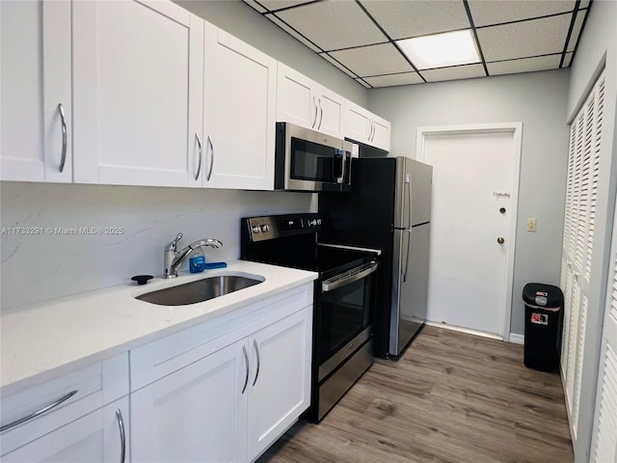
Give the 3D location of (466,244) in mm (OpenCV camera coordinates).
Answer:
(1547, 128, 3738)

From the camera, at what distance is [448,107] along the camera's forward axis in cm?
368

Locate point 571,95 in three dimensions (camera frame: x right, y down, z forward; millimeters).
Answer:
(2041, -1060, 2959)

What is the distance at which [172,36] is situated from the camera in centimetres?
149

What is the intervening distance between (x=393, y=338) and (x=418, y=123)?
6.98 feet

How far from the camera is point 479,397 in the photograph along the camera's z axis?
8.31ft

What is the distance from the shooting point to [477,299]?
371 centimetres

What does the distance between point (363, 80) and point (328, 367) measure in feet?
9.07

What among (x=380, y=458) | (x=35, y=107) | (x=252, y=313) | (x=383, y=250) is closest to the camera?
(x=35, y=107)

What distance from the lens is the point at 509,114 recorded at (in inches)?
135

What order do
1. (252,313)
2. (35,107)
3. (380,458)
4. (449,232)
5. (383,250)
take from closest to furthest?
(35,107) → (252,313) → (380,458) → (383,250) → (449,232)

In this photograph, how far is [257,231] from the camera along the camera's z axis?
245 centimetres

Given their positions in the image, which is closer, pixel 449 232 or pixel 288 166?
pixel 288 166

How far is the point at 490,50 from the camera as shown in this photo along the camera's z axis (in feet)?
9.34

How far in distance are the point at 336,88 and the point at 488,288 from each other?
2368mm

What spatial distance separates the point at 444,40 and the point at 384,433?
8.57 feet

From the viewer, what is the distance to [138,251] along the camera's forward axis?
5.84ft

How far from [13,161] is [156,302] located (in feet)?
2.83

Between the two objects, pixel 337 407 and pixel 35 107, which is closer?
pixel 35 107

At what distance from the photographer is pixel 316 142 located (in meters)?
2.39

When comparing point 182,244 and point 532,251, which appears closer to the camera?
point 182,244

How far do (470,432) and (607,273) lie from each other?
49.4 inches

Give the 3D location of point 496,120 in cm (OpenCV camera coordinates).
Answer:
(172, -102, 350)
